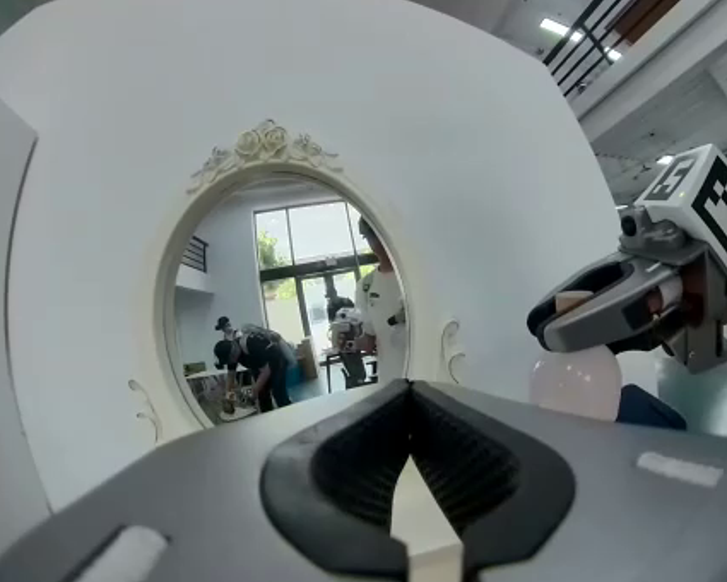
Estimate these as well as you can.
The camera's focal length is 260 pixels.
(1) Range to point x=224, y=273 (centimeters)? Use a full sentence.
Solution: Point x=224, y=273 appears at a camera distance of 48.3 centimeters.
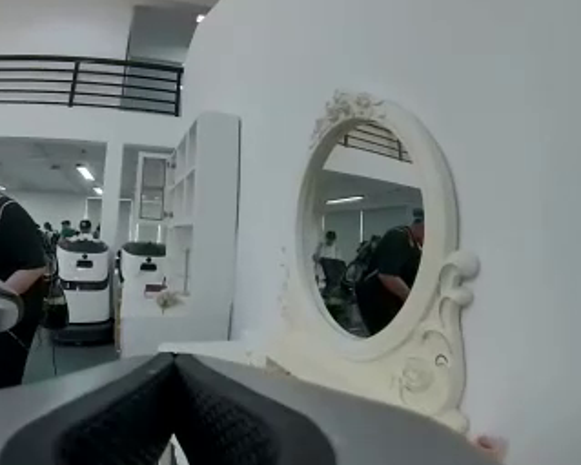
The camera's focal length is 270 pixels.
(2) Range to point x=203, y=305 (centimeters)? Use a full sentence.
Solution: Point x=203, y=305 appears at a camera distance of 137.8 centimeters.
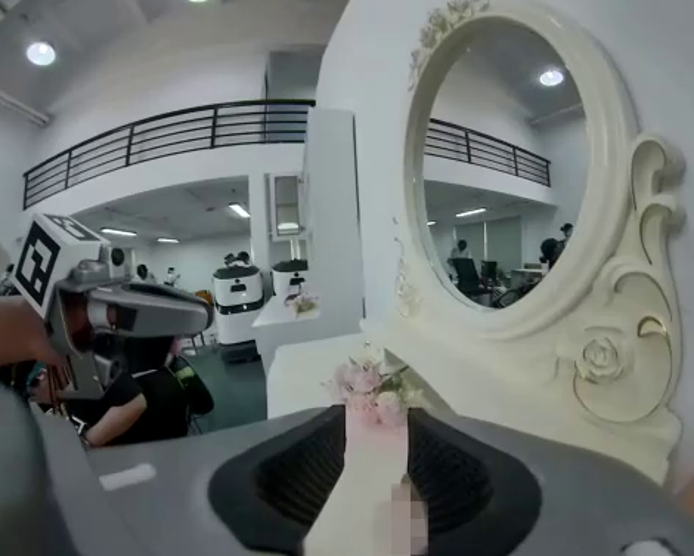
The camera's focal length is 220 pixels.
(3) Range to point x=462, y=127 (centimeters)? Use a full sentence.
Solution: Point x=462, y=127 appears at a camera distance of 41.0 centimeters.
